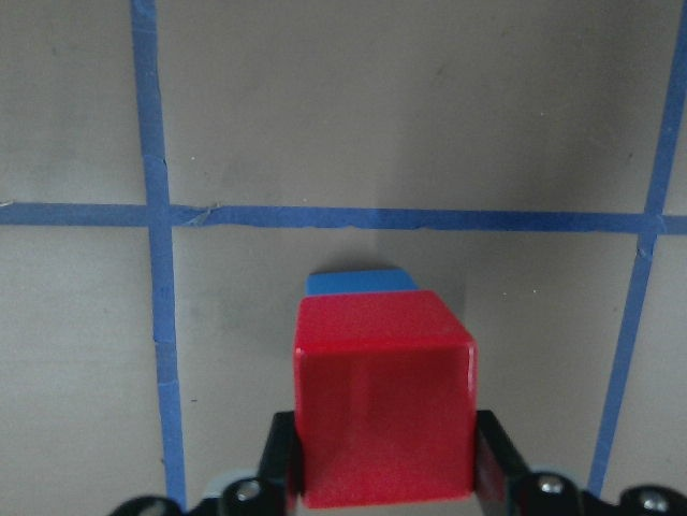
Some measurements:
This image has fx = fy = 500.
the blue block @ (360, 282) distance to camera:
223 mm
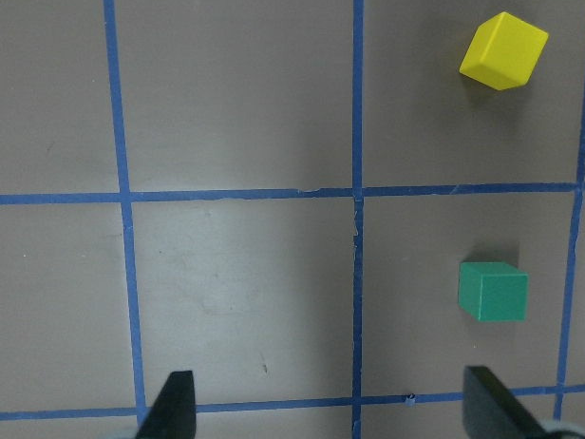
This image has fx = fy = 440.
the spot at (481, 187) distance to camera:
470 mm
